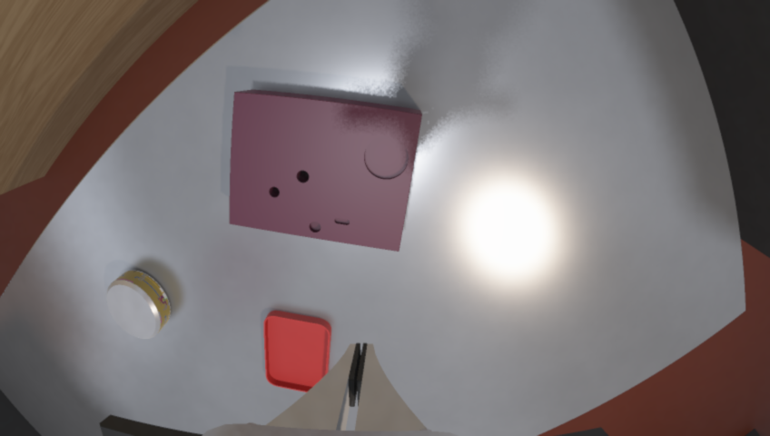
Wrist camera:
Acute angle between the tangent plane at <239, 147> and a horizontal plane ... 0 degrees
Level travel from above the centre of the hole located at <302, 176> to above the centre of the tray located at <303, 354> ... 22.7 cm
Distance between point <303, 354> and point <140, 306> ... 20.7 cm
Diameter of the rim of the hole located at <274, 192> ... 1.0 cm
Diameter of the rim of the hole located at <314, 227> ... 1.1 cm
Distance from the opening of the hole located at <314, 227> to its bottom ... 0.6 cm
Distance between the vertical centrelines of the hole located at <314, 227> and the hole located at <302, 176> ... 4.6 cm
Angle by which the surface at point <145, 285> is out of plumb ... 1 degree
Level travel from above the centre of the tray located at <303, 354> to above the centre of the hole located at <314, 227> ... 18.4 cm
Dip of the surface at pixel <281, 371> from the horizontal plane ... 0 degrees
